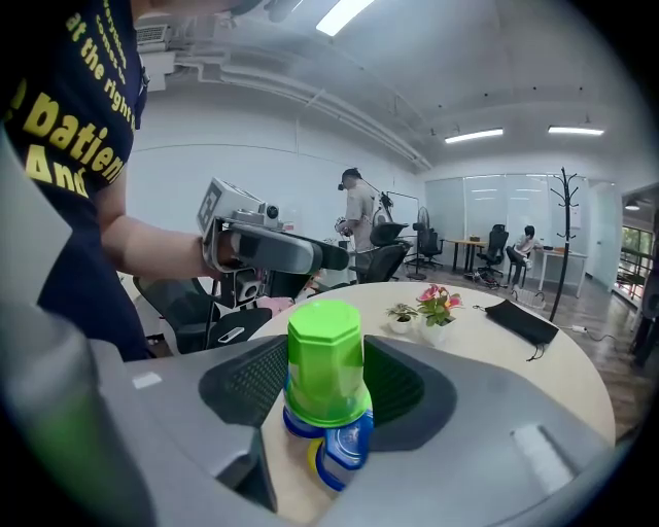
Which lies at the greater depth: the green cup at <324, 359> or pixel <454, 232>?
Pixel <454, 232>
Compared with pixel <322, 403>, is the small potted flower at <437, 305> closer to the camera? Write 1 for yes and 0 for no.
0
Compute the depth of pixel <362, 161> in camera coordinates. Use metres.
2.664 m
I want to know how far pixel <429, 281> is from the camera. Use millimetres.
2684 mm
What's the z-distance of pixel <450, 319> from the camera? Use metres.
0.311 m
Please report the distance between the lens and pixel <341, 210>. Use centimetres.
246.6 cm
